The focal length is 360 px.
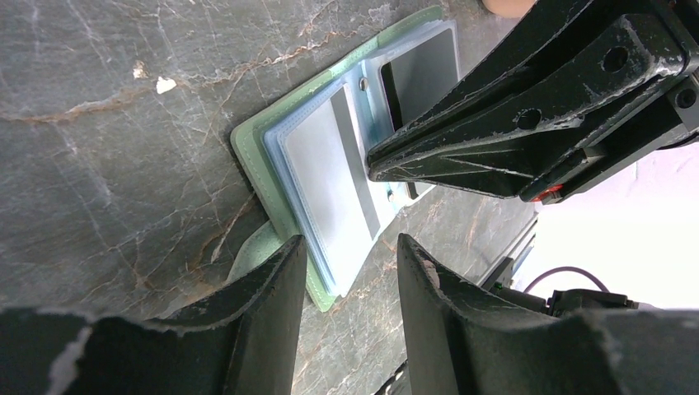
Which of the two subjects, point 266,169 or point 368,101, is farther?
point 368,101

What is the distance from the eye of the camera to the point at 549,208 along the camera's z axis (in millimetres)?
670

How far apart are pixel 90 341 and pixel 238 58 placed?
0.372 feet

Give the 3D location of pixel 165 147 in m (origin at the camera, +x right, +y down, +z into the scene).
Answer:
(-0.059, -0.016, 0.110)

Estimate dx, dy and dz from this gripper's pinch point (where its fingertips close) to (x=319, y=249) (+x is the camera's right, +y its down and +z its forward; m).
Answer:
(-0.015, 0.005, 0.016)

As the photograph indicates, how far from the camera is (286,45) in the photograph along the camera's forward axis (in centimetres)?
14.0

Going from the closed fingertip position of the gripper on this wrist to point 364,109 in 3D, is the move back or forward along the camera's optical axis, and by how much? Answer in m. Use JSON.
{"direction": "forward", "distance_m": 0.029}

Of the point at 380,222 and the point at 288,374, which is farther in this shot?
the point at 380,222

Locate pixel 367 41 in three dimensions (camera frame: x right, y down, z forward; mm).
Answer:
(6, -79, 179)

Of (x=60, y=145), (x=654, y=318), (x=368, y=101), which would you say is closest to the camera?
(x=654, y=318)

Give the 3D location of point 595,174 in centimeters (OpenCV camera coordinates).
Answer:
(10.8, -1.1, 15.9)

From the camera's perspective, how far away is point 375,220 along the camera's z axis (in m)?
0.200

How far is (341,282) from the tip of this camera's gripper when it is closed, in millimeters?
40

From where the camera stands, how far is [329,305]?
0.188 m

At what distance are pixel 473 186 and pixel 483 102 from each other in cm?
4.8

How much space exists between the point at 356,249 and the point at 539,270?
64.7cm

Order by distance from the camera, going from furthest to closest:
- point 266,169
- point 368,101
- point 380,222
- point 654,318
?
point 380,222 > point 368,101 > point 266,169 > point 654,318

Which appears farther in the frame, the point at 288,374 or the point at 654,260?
the point at 654,260

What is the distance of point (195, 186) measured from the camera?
12.0cm

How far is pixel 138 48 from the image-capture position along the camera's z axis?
0.327 feet

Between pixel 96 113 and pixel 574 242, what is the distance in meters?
0.742

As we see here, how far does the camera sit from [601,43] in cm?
11.6

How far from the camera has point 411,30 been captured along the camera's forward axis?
0.208 m

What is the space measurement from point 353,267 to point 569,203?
0.602m

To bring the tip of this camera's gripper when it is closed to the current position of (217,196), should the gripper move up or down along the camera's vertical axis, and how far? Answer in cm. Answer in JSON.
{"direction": "up", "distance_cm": 1.9}

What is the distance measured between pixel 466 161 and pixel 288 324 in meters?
0.114

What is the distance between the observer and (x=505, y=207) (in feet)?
1.529
